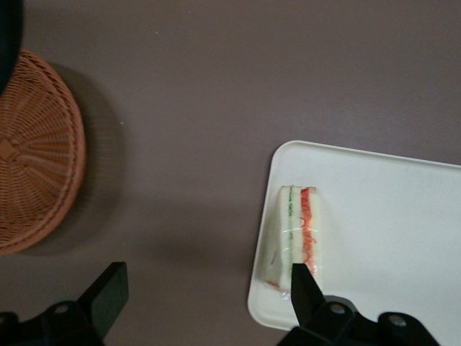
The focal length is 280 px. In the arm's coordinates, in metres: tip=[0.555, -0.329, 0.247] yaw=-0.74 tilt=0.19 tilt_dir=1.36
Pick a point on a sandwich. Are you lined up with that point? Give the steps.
Sandwich: pixel (297, 234)
Going straight down, the gripper lands at: (239, 212)
Gap right in the image ~ 0.075 m
Gap up in the image ~ -0.021 m
Image right, in the arm's axes = (cos(yaw), sin(yaw)) = (cos(-0.74), sin(-0.74)) = (0.738, -0.674)
Image up, in the arm's axes = (-sin(yaw), cos(yaw)) = (0.674, 0.738)
Move = gap right * image right + gap up * image up = 0.075 * (0.738, -0.674) + (-0.021) * (0.674, 0.738) = (0.041, -0.066) m
New position = tip + move = (0.555, -0.329) + (0.041, -0.066) = (0.596, -0.395) m
Distance to move = sqrt(0.041**2 + (-0.066)**2) = 0.078 m
Lined up (within 0.02 m)? 0.078 >= 0.02, so no
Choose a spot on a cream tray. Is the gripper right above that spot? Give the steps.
Cream tray: pixel (389, 223)
Going straight down, the gripper lands at: (239, 212)
Gap right in the image ~ 0.205 m
Gap up in the image ~ -0.016 m
Image right, in the arm's axes = (cos(yaw), sin(yaw)) = (cos(-0.74), sin(-0.74)) = (0.738, -0.674)
Image up, in the arm's axes = (-sin(yaw), cos(yaw)) = (0.674, 0.738)
Move = gap right * image right + gap up * image up = 0.205 * (0.738, -0.674) + (-0.016) * (0.674, 0.738) = (0.141, -0.150) m
New position = tip + move = (0.555, -0.329) + (0.141, -0.150) = (0.696, -0.479) m
Distance to move = sqrt(0.141**2 + (-0.150)**2) = 0.206 m
Lined up (within 0.02 m)? 0.206 >= 0.02, so no
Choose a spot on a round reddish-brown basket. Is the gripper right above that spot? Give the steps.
Round reddish-brown basket: pixel (33, 156)
Going straight down, the gripper lands at: (239, 212)
Gap right in the image ~ -0.303 m
Gap up in the image ~ 0.086 m
Image right, in the arm's axes = (cos(yaw), sin(yaw)) = (cos(-0.74), sin(-0.74)) = (0.738, -0.674)
Image up, in the arm's axes = (-sin(yaw), cos(yaw)) = (0.674, 0.738)
Move = gap right * image right + gap up * image up = -0.303 * (0.738, -0.674) + 0.086 * (0.674, 0.738) = (-0.166, 0.268) m
New position = tip + move = (0.555, -0.329) + (-0.166, 0.268) = (0.389, -0.061) m
Distance to move = sqrt((-0.166)**2 + 0.268**2) = 0.315 m
Lined up (within 0.02 m)? 0.315 >= 0.02, so no
